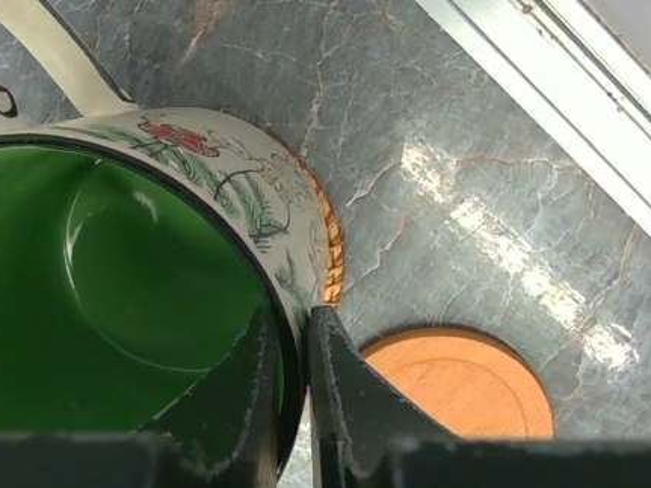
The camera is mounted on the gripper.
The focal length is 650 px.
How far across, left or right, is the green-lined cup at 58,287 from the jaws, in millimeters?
73 mm left

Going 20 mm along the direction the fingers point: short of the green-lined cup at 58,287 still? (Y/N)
Y

